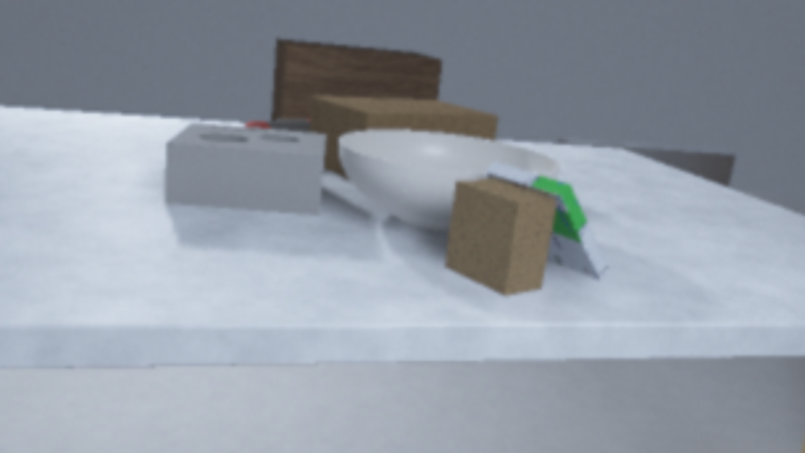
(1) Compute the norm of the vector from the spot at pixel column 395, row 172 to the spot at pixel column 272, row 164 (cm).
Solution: 13.7
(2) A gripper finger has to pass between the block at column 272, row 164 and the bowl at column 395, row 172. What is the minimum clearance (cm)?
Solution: 1.5
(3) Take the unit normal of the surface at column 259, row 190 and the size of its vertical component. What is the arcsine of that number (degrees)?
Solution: 0
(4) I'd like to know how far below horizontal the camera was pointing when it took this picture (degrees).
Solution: 15
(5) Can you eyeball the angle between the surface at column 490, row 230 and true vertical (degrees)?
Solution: 0
